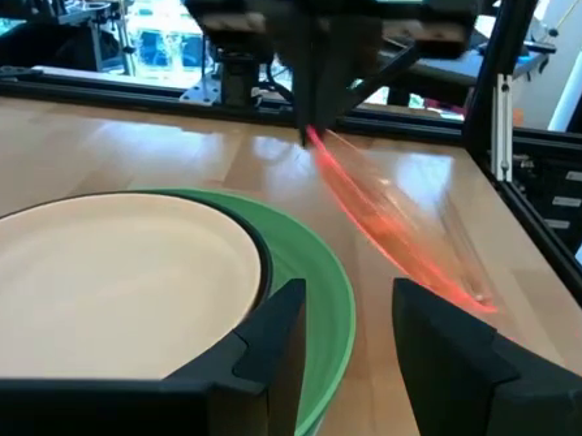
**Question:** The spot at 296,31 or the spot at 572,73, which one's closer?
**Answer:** The spot at 296,31.

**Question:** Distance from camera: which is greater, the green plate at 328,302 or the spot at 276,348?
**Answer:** The green plate at 328,302.

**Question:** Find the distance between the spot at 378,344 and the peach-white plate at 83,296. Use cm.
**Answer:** 19.9 cm.

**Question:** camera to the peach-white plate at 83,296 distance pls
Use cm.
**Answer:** 27.8 cm.

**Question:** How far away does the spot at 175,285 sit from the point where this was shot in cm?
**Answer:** 29.1 cm.

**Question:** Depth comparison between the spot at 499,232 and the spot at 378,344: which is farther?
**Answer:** The spot at 499,232.

